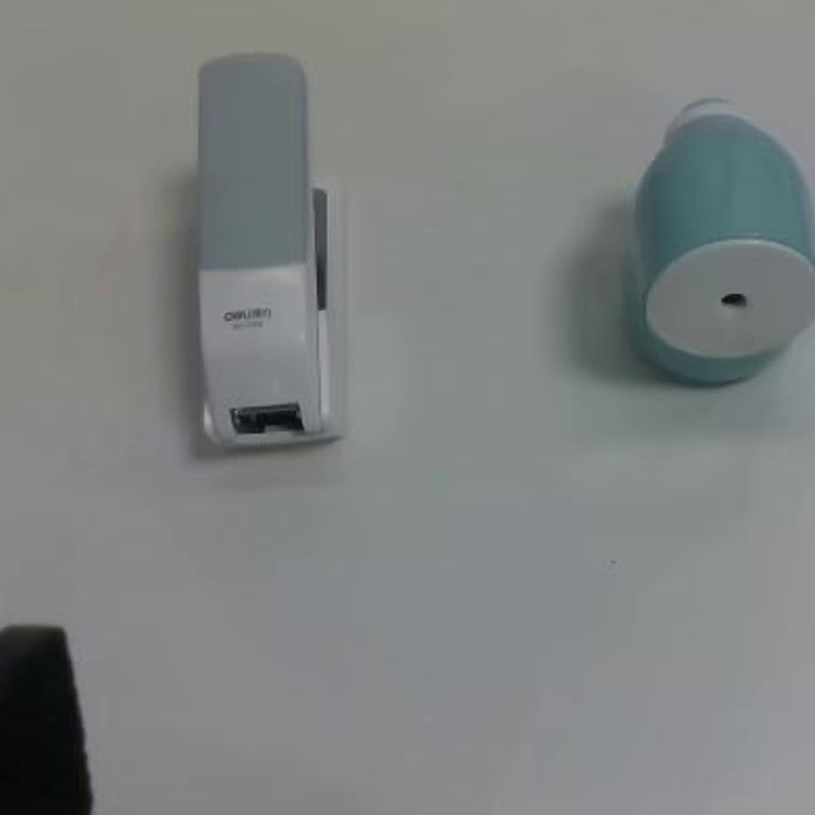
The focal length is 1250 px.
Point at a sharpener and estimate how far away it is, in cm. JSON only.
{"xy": [724, 253], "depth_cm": 39.8}
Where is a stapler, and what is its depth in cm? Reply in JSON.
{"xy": [267, 249], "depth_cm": 42.2}
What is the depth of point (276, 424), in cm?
43.2
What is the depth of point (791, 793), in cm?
37.8
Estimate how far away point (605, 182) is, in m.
0.535
